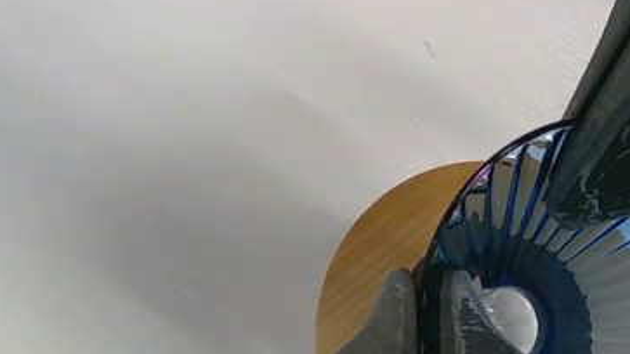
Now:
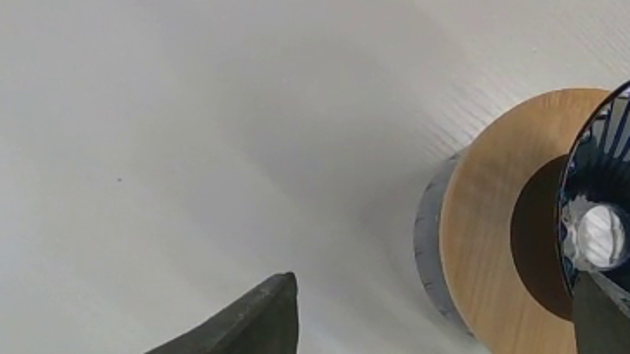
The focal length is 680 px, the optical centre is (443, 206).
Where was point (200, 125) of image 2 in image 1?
[40, 265]
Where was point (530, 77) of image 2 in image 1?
[414, 152]
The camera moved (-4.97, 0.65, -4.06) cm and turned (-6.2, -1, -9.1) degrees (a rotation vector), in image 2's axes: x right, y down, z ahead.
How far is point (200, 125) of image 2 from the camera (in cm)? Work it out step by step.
Match in image 1: (40, 265)
Lens distortion: small
Corrected for the turn = (40, 265) rotated by (6.2, 1, 9.1) degrees = (57, 128)
Shift in x = 57 - 200 = -143 px
Pixels from centre = 57 - 443 = -386 px
Depth = (focal length * move right - pixels from centre * move ahead) / shift = (680 * (-4.97) - (-386) * (-4.06)) / (-143) = (-3379.6 - 1567.16) / (-143) = -4946.76 / (-143) = 34.6 cm
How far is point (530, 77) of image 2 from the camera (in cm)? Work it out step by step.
Match in image 1: (414, 152)
Lens distortion: small
Corrected for the turn = (414, 152) rotated by (6.2, 1, 9.1) degrees = (440, 74)
Shift in x = 440 - 530 = -90 px
Pixels from centre = 440 - 443 = -3 px
Depth = (focal length * move right - pixels from centre * move ahead) / shift = (680 * (-4.97) - (-3) * (-4.06)) / (-90) = (-3379.6 - 12.18) / (-90) = -3391.78 / (-90) = 37.7 cm
